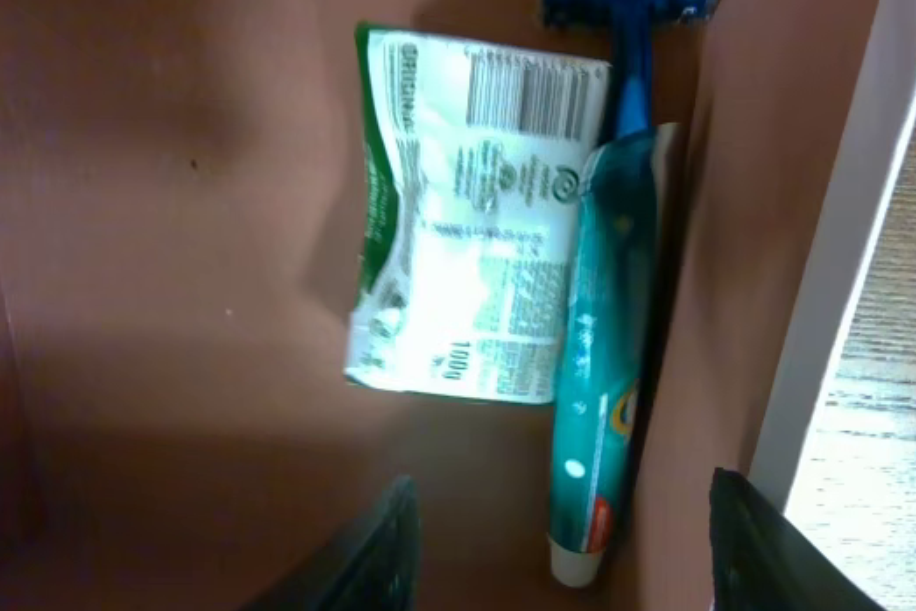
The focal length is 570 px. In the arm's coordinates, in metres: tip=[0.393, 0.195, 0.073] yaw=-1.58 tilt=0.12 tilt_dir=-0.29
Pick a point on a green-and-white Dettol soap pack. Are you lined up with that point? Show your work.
Green-and-white Dettol soap pack: pixel (482, 109)
Where the gripper would land: (538, 372)
Offset right in the picture ≈ -0.013 m
Offset up in the picture ≈ 0.063 m
Picture right, in the arm's axes = (cos(yaw), sin(yaw)) = (cos(-1.58), sin(-1.58)) = (-0.009, -1.000)
Picture up, in the arm's axes = (-sin(yaw), cos(yaw)) = (1.000, -0.009)
Move = offset right · picture right + offset up · picture up = -0.013 · (-0.009, -1.000) + 0.063 · (1.000, -0.009) = (0.063, 0.012) m
Target = tip + move = (0.393, 0.195) + (0.063, 0.012) = (0.456, 0.207) m
Length of the move = √(0.063² + 0.012²) = 0.064 m
Lined up (within 0.02 m)? 0.064 ≥ 0.02, so no
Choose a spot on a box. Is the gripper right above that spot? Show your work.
Box: pixel (177, 203)
Where the gripper would land: (538, 372)
Offset right in the picture ≈ -0.099 m
Offset up in the picture ≈ 0.038 m
Picture right, in the arm's axes = (cos(yaw), sin(yaw)) = (cos(-1.58), sin(-1.58)) = (-0.009, -1.000)
Picture up, in the arm's axes = (-sin(yaw), cos(yaw)) = (1.000, -0.009)
Move = offset right · picture right + offset up · picture up = -0.099 · (-0.009, -1.000) + 0.038 · (1.000, -0.009) = (0.039, 0.099) m
Target = tip + move = (0.393, 0.195) + (0.039, 0.099) = (0.432, 0.294) m
Length of the move = √(0.039² + 0.099²) = 0.106 m
Lined up (within 0.02 m)? 0.106 ≥ 0.02, so no
